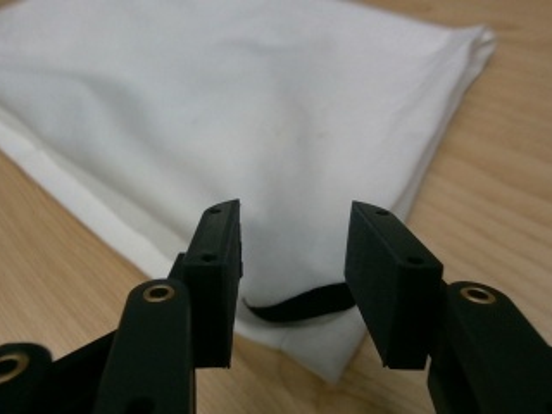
- Could you estimate how far the point at (30, 90) is from the camera (millimeters)? Answer in a sentence.
- The depth of the point at (30, 90) is 209mm.
- For this image, is the camera closer to the point at (69, 335) or not, when compared with the point at (344, 161)? Reply YES or NO.
- YES
- Is the point at (266, 18) nearer to the point the photo was taken from than the point at (85, 307)? Reply YES or NO.
- NO
- Is the separation between the point at (38, 28) and the camera under 400mm? Reply YES or NO.
- YES
- Checking: how far is the point at (478, 195) from my camera right now (millimeters)? Answer in a sentence.
- In camera coordinates, the point at (478, 195) has a depth of 153mm.
